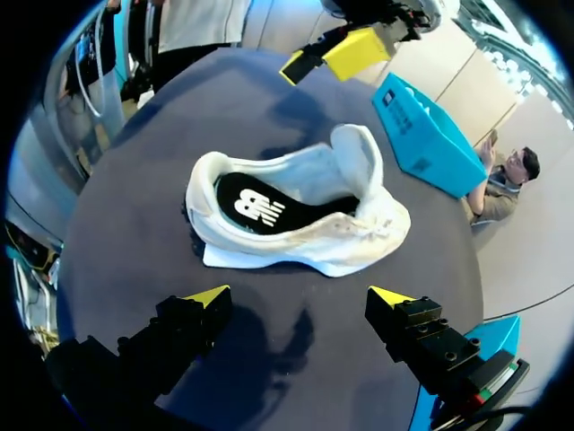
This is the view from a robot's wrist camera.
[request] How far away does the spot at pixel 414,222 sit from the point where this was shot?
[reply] 329 millimeters.
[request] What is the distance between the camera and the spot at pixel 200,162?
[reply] 118 millimeters.
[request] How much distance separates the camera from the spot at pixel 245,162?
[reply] 165 millimeters.
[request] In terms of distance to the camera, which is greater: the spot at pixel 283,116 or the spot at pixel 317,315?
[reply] The spot at pixel 283,116.
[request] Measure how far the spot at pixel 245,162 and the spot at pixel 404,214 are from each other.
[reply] 213 millimeters.
